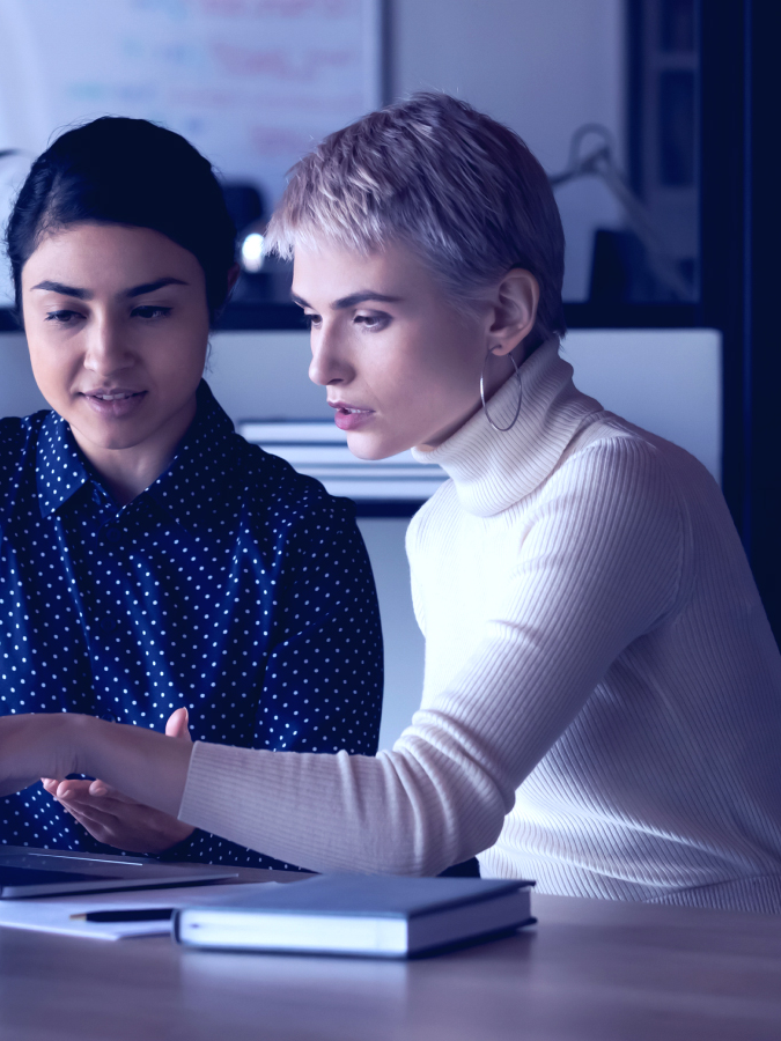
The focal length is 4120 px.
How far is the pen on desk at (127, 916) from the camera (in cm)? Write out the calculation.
Edges: (69, 917), (174, 913)
Real size ≈ 7.9 cm
Size in pixels = sqrt((174 - 69)^2 + (917 - 913)^2) = 105 px
Depth = focal length * real size / size in pixels = 4120 * 7.9 / 105 = 310.0 cm
